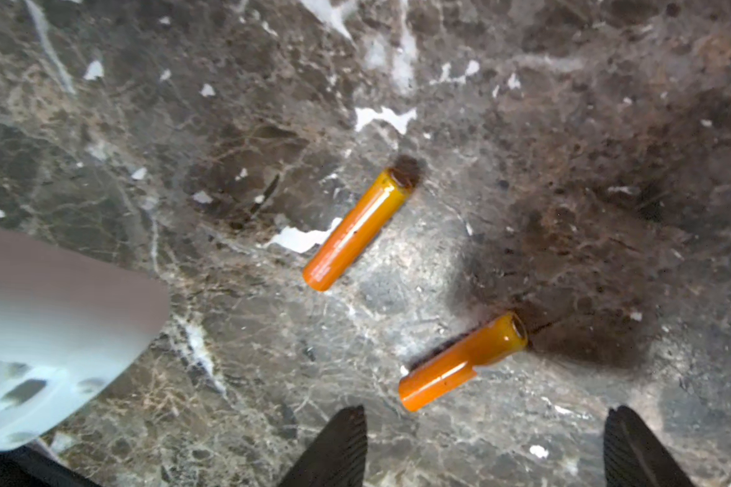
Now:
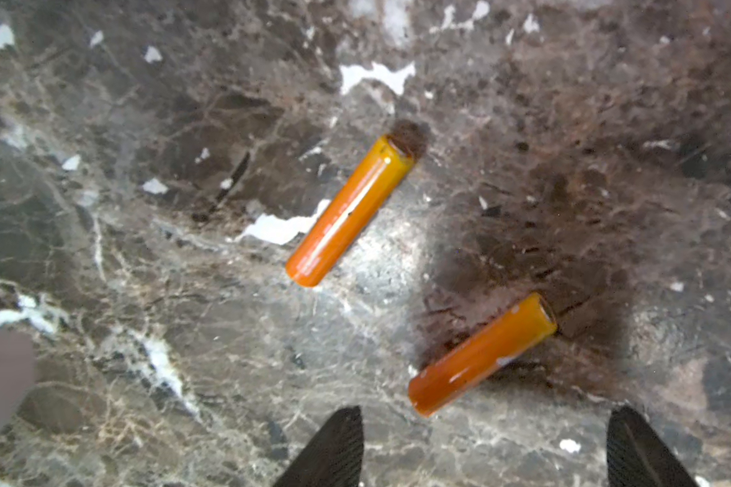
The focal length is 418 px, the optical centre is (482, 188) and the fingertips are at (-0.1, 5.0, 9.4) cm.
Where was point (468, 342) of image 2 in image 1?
[451, 349]
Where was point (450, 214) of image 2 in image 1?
[441, 238]
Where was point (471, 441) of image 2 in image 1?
[453, 438]
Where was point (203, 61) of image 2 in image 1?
[246, 97]
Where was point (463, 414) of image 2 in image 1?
[446, 414]
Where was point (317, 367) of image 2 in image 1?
[324, 360]
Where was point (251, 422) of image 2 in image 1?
[267, 403]
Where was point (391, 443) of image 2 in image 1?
[384, 433]
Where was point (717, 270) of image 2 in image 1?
[672, 304]
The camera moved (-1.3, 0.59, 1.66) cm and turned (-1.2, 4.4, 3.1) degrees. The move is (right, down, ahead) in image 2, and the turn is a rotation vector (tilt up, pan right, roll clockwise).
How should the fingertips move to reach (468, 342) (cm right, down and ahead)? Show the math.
Same point in image 1: (451, 349)
Lens distortion: small
Without the rotation = (451, 349) rotated by (1.2, -4.4, -3.1) degrees = (427, 343)
Shift in x = 427 - 468 = -41 px
Pixels from centre = 427 - 482 = -55 px
Depth = (focal length × move right - pixels from centre × move ahead) / shift = (418 × (-1.3) - (-55) × 1.66) / (-41) = (-543.4 - (-91.3)) / (-41) = -452.1 / (-41) = 11.0 cm
Right of the camera ≈ -0.4 cm
Down from the camera ≈ 3.8 cm
Offset = (right, down, depth) - fingertips = (-0.4, 3.8, 11.0) - (-0.1, 5.0, 9.4) = (-0.3, -1.2, 1.6) cm
Between the fingers? no
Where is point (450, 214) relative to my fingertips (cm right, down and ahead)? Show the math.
Same point in image 1: (441, 238)
Lens distortion: small
Without the rotation = (441, 238) rotated by (1.2, -4.4, -3.1) degrees = (411, 233)
Shift in x = 411 - 450 = -39 px
Pixels from centre = 411 - 482 = -71 px
Depth = (focal length × move right - pixels from centre × move ahead) / shift = (418 × (-1.3) - (-71) × 1.66) / (-39) = (-543.4 - (-117.86)) / (-39) = -425.54 / (-39) = 10.9 cm
Right of the camera = (x - centre x) × depth / focal length = (450 - 482) × 10.9 / 418 = -0.8 cm
Down from the camera = (y - centre y) × depth / focal length = (214 - 188) × 10.9 / 418 = 0.7 cm
Offset = (right, down, depth) - fingertips = (-0.8, 0.7, 10.9) - (-0.1, 5.0, 9.4) = (-0.7, -4.3, 1.5) cm
Between the fingers? no
